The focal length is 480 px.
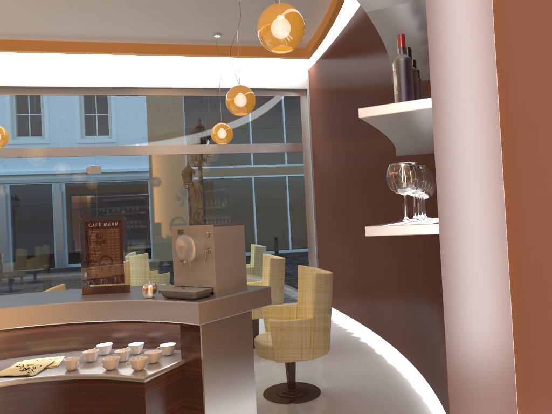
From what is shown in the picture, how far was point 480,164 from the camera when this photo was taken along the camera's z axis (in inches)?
60.2

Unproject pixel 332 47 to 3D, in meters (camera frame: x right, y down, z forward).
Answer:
(0.77, -2.18, 6.51)

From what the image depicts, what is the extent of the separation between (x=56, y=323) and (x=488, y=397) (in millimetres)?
1892

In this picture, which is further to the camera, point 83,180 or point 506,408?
point 83,180

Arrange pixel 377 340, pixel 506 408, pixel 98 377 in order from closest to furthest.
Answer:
1. pixel 506 408
2. pixel 98 377
3. pixel 377 340

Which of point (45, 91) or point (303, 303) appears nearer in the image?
point (303, 303)

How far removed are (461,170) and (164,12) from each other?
5.15 meters

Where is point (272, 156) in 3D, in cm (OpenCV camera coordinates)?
(-6, -81, 760)

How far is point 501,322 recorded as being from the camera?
1502 millimetres

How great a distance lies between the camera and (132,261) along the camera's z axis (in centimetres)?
710

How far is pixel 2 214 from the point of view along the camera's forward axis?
6746mm

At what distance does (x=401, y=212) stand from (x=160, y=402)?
290 cm

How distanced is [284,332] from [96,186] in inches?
178

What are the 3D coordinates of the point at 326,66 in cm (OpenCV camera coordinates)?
(72, -201, 680)

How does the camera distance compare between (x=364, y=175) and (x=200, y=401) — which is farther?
(x=364, y=175)

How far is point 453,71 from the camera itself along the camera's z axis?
1564mm

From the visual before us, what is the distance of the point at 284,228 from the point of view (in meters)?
7.60

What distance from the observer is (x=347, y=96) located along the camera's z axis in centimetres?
598

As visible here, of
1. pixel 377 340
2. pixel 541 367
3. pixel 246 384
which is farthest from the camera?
pixel 377 340

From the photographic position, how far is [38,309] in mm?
2278

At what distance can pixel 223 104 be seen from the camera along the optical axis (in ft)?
24.5

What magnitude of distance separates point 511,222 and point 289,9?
181 centimetres

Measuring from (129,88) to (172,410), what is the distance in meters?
5.93
